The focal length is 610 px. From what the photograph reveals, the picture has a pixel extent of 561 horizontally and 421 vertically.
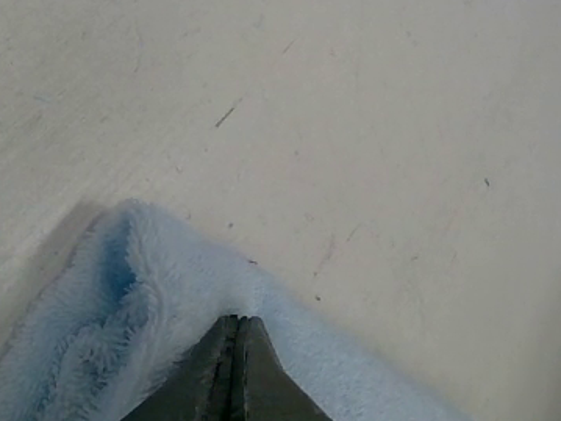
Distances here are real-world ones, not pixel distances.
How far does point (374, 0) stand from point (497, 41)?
0.09 meters

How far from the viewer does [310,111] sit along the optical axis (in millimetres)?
200

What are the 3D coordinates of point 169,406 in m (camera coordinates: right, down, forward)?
(-0.017, 0.029, 0.090)

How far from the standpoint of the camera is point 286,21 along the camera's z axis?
194 millimetres

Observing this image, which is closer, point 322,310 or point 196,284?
point 196,284

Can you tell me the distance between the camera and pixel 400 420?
0.19m

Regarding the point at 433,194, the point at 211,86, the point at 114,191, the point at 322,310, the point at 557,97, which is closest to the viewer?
the point at 114,191

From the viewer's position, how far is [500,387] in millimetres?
271

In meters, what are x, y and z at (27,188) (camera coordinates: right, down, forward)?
(-0.058, -0.005, 0.139)

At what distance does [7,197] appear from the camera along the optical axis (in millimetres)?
136

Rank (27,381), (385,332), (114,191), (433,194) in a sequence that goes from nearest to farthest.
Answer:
1. (27,381)
2. (114,191)
3. (385,332)
4. (433,194)

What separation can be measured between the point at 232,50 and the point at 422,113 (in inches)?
3.64

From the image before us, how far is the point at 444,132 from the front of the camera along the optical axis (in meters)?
0.25

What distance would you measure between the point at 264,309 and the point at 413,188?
3.65 inches

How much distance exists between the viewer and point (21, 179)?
0.14 m

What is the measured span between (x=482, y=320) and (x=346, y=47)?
0.435ft

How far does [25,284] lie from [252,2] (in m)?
0.10

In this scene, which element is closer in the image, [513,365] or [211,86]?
[211,86]

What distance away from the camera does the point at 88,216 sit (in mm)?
149

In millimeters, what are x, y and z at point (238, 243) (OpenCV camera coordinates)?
(-12, 10, 179)

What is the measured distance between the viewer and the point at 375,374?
19.3cm

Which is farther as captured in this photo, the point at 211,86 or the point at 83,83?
the point at 211,86

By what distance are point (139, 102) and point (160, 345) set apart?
0.06 m
